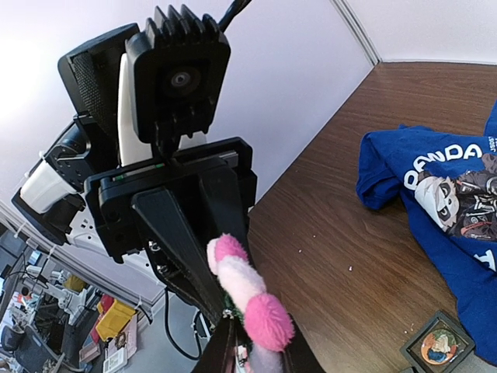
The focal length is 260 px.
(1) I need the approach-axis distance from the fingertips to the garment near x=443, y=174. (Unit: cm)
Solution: About 21.9cm along the axis.
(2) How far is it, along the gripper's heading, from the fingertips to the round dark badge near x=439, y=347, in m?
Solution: Looks like 0.053m.
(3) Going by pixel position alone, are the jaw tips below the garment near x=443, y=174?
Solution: Yes.
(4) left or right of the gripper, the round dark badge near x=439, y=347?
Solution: Right, judging by the image.
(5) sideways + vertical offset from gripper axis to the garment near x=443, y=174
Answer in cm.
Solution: Go 26.2cm right and 2.0cm down.
